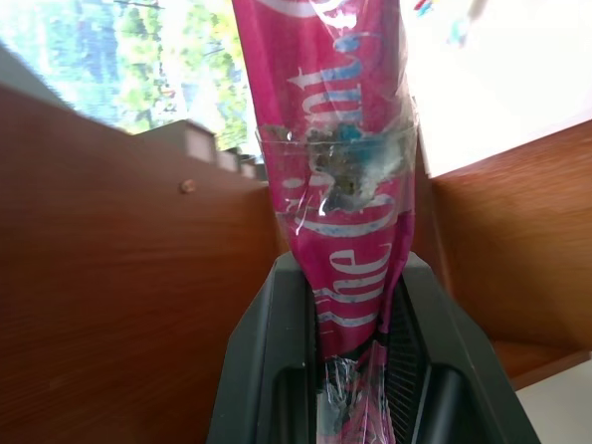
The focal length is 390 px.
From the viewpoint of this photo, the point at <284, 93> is 6.2cm away.
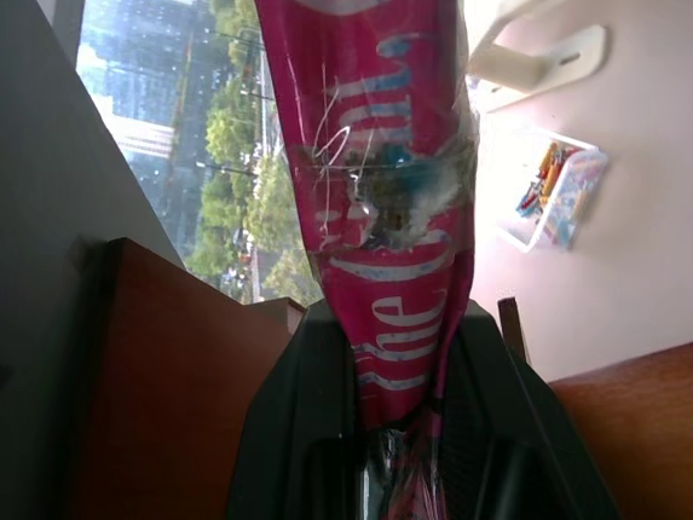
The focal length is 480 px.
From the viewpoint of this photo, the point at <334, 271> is 6.6cm away.
